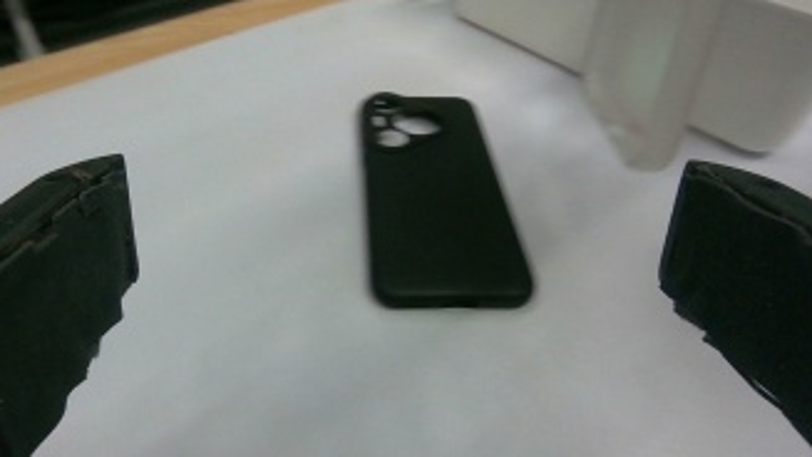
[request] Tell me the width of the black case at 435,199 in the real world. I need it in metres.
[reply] about 0.075 m
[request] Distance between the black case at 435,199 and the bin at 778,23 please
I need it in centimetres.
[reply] about 21.1 cm
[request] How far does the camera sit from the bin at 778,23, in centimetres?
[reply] about 29.2 cm
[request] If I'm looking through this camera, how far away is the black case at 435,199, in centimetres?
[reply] about 28.7 cm
